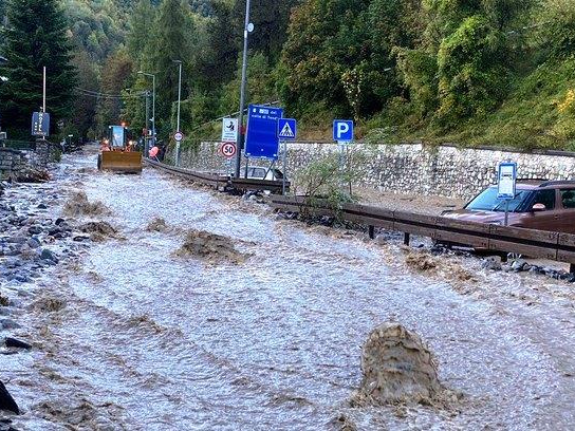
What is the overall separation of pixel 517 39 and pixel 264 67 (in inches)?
1443

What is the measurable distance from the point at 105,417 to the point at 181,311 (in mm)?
4483

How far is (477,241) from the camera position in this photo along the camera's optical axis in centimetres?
1573

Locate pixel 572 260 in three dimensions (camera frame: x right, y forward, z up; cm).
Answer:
(482, 1354, -76)

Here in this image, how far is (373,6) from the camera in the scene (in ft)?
161

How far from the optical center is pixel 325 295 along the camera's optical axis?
12639 mm

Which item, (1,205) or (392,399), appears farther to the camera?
(1,205)

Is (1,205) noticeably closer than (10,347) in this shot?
No

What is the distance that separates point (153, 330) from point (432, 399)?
13.5 ft

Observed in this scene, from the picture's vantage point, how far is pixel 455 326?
1055cm

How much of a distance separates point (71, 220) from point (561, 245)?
14.1 metres

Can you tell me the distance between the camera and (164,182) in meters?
43.6

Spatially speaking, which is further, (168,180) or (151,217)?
(168,180)

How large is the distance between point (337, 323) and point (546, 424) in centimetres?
407

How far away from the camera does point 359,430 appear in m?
6.62

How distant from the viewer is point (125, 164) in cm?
5180

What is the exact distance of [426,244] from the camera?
18.8 meters

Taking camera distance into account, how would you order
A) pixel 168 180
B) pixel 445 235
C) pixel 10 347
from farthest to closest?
pixel 168 180, pixel 445 235, pixel 10 347

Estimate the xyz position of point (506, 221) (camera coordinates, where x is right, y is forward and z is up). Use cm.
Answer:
(449, 1636, -12)

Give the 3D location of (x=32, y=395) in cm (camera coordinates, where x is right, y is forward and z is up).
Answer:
(-231, 714, -163)

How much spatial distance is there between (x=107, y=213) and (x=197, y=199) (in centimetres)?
727

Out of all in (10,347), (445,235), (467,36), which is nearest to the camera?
(10,347)

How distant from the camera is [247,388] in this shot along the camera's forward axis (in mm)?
7837
